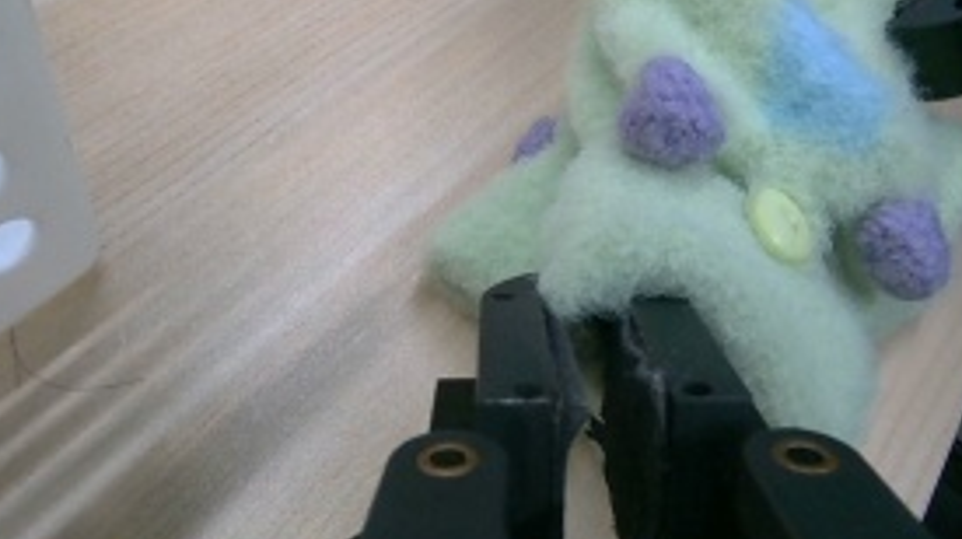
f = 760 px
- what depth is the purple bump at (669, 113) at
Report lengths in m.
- It's about 0.093 meters away.
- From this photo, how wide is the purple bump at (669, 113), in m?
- It measures about 0.011 meters.
